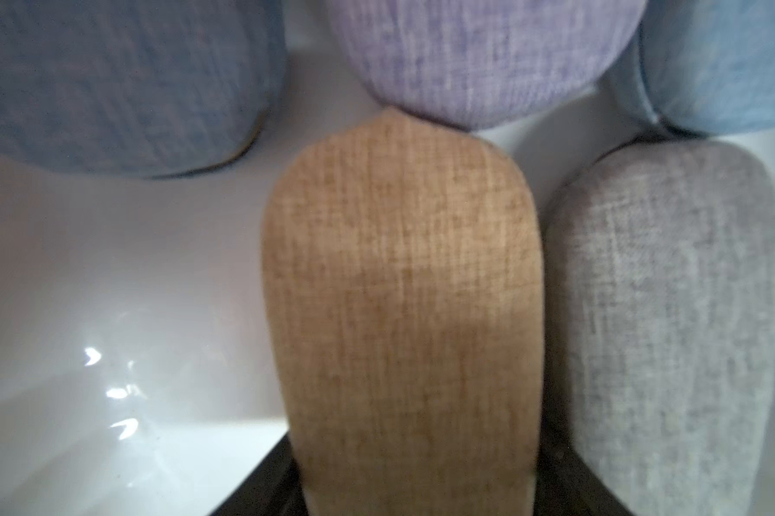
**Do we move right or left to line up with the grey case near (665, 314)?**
right

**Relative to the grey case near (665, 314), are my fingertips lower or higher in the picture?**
lower

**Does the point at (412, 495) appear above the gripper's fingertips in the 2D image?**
no

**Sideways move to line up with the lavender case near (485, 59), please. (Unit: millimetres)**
right: 12

